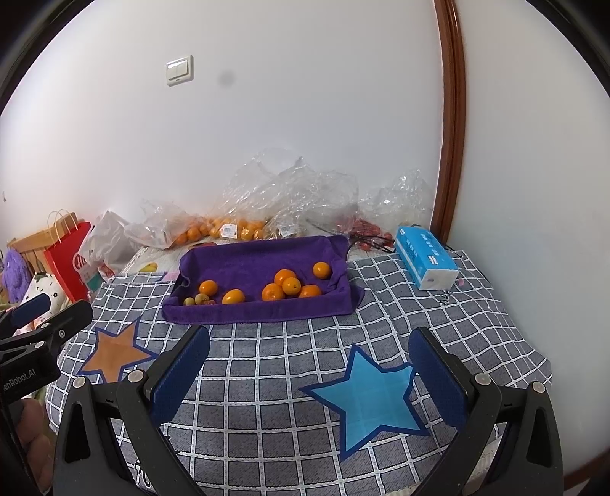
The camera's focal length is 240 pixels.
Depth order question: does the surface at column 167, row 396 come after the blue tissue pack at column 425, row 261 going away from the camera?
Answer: no
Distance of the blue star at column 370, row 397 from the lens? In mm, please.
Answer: roughly 261 mm
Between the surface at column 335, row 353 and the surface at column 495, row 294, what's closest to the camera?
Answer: the surface at column 335, row 353
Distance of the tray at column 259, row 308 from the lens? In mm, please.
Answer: roughly 371 mm
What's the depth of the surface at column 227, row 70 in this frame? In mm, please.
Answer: roughly 456 mm
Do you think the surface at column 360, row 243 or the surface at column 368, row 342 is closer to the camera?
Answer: the surface at column 368, row 342
